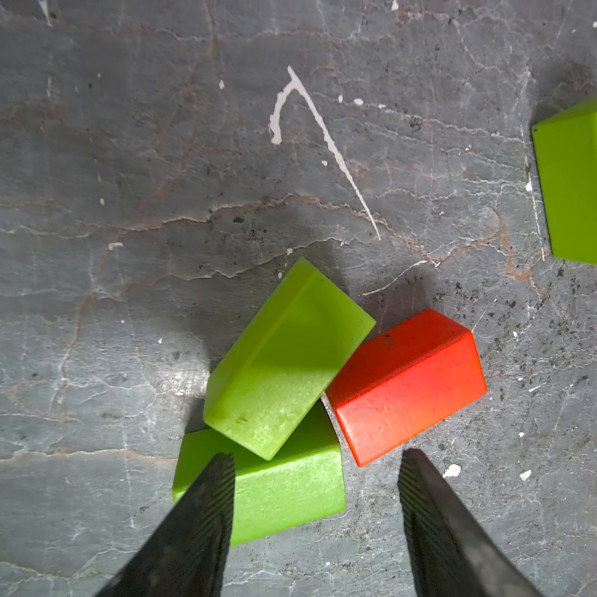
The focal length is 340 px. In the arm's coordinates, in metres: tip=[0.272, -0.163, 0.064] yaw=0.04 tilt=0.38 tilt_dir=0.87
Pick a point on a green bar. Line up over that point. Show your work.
Green bar: pixel (290, 490)
Where the gripper would land: (299, 427)
Gap right in the image ≈ -0.004 m
Gap up in the image ≈ -0.024 m
Image right, in the arm's axes = (cos(yaw), sin(yaw)) = (cos(0.04), sin(0.04)) = (0.999, 0.040)
Image up, in the arm's axes = (-sin(yaw), cos(yaw)) = (-0.040, 0.999)
Move = gap right × image right + gap up × image up = -0.004 × (0.999, 0.040) + (-0.024) × (-0.040, 0.999) = (-0.003, -0.024) m
New position = tip + move = (0.272, -0.163) + (-0.003, -0.024) = (0.269, -0.187) m
Distance to move = √((-0.003)² + (-0.024)²) = 0.024 m
Lined up to begin with (within 0.02 m)? 0.024 ≥ 0.02, so no
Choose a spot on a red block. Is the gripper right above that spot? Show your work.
Red block: pixel (413, 376)
Where the gripper would land: (299, 427)
Gap right in the image ≈ 0.044 m
Gap up in the image ≈ 0.013 m
Image right, in the arm's axes = (cos(yaw), sin(yaw)) = (cos(0.04), sin(0.04)) = (0.999, 0.040)
Image up, in the arm's axes = (-sin(yaw), cos(yaw)) = (-0.040, 0.999)
Move = gap right × image right + gap up × image up = 0.044 × (0.999, 0.040) + 0.013 × (-0.040, 0.999) = (0.043, 0.015) m
New position = tip + move = (0.272, -0.163) + (0.043, 0.015) = (0.315, -0.148) m
Distance to move = √(0.043² + 0.015²) = 0.046 m
Lined up (within 0.02 m)? 0.046 ≥ 0.02, so no
